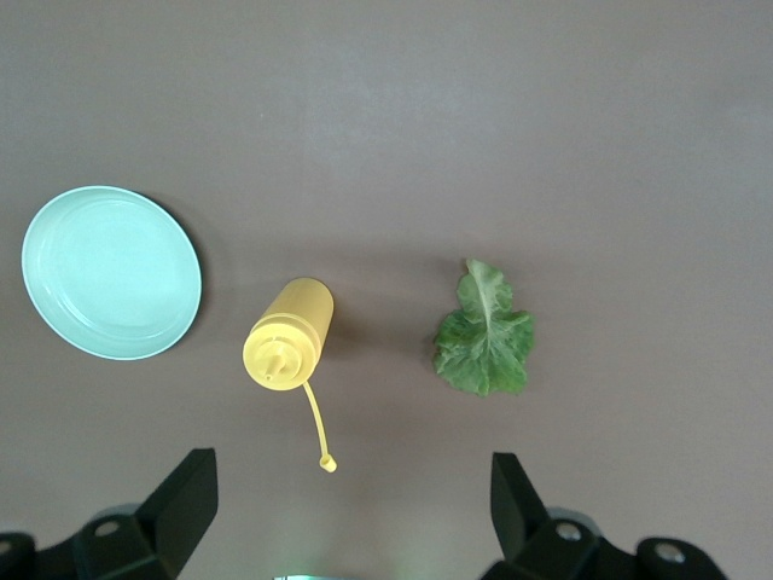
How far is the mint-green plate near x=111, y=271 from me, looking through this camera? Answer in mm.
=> 536
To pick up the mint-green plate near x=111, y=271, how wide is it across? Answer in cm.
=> 19.9
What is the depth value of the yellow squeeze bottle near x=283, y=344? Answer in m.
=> 0.379
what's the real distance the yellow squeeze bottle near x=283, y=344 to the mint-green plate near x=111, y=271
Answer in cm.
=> 29.0
